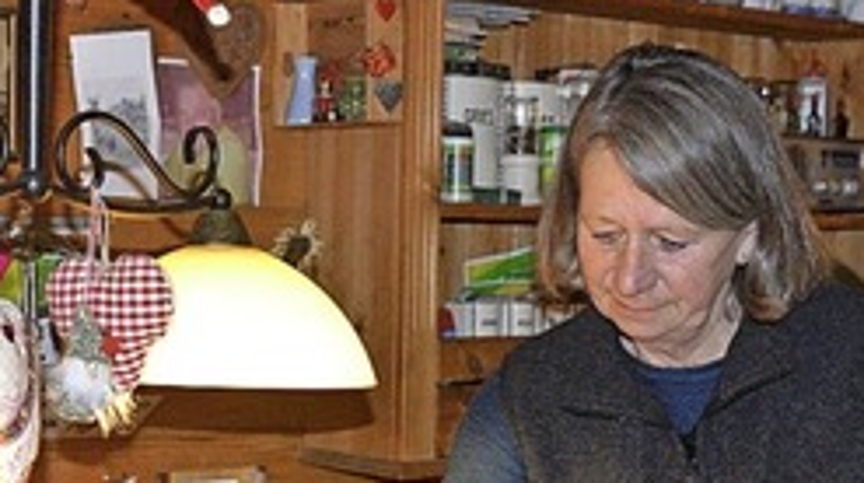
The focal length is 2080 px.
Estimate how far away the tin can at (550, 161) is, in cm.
287.5
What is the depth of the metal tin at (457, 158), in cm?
276.8
